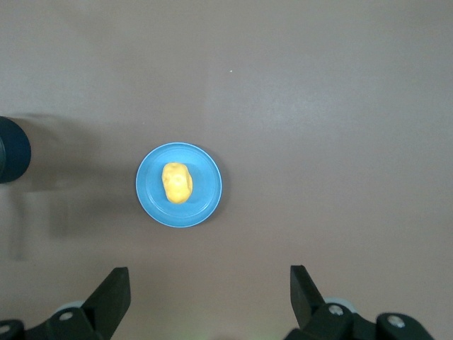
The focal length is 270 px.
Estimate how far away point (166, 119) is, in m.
0.631
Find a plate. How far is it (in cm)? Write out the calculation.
Pixel: (191, 212)
Edge pixels: (136, 185), (221, 185)
Apparent size = 221 − 136 = 85 px
Real size ≈ 19.9 cm
Depth = focal length × real size ÷ apparent size = 270 × 19.9 ÷ 85 = 63.2 cm
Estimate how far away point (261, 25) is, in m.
0.595
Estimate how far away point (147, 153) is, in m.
0.643
